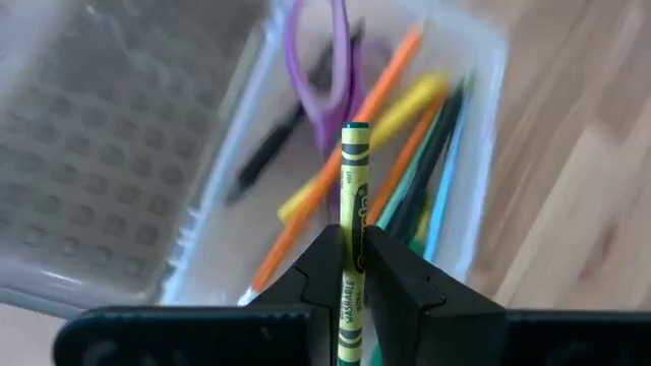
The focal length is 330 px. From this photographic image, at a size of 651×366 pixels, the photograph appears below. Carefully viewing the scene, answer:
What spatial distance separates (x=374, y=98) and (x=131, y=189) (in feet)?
0.476

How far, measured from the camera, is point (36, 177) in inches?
6.71

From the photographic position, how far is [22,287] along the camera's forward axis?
16.2 centimetres

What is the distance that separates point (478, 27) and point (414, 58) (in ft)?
0.204

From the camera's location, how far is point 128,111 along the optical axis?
0.185 m

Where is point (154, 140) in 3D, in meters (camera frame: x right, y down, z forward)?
(-0.098, -0.026, 0.185)

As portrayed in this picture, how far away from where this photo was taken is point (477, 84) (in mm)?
235

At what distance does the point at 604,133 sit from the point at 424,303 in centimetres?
27.4

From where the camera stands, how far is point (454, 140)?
0.696ft

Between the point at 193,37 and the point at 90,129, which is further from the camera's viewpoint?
the point at 193,37

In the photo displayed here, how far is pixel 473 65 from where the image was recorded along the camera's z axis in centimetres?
23.8

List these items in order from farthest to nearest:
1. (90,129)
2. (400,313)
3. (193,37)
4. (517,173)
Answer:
(517,173), (193,37), (90,129), (400,313)

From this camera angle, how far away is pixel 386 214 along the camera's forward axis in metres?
0.196

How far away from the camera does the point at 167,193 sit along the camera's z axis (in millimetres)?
181

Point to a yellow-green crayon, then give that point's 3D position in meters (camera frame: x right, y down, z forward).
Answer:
(354,220), at (0.008, 0.010, 0.097)

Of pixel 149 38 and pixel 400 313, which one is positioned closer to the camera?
pixel 400 313

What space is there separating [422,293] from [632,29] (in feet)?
1.156

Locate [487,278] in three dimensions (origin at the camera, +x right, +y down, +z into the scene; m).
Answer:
(0.101, 0.058, 0.207)
